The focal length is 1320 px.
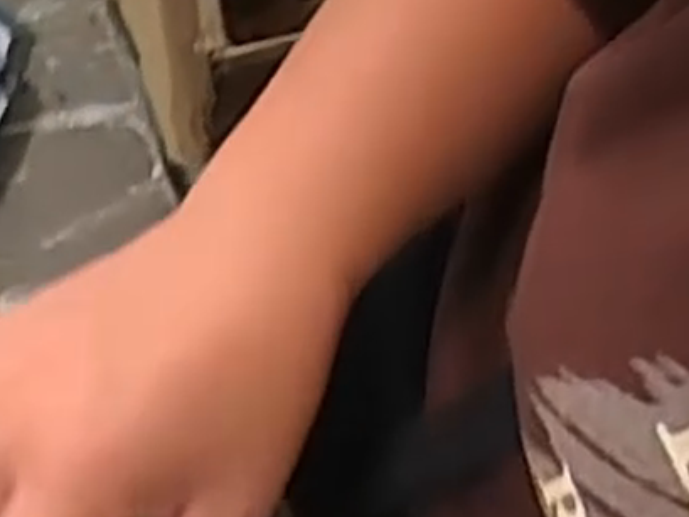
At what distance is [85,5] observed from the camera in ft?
1.504

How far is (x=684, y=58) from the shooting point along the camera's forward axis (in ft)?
0.939

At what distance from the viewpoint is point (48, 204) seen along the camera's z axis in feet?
1.435

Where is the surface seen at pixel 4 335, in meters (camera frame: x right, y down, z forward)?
(-0.090, 0.021, 0.344)

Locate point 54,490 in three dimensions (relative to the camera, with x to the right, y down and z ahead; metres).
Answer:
(-0.068, 0.054, 0.307)

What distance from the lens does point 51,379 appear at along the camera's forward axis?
0.323 m

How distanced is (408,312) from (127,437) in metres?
0.152

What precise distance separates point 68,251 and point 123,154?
0.039 m

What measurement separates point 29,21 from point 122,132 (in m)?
0.054

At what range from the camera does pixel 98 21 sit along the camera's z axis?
45.9cm

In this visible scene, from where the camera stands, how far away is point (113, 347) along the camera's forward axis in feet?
1.068

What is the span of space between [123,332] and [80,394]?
2.1 centimetres

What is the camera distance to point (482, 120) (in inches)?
15.68

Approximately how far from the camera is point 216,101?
0.644 metres

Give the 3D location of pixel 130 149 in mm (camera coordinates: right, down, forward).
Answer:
(-73, -37, 443)

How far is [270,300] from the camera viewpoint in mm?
337
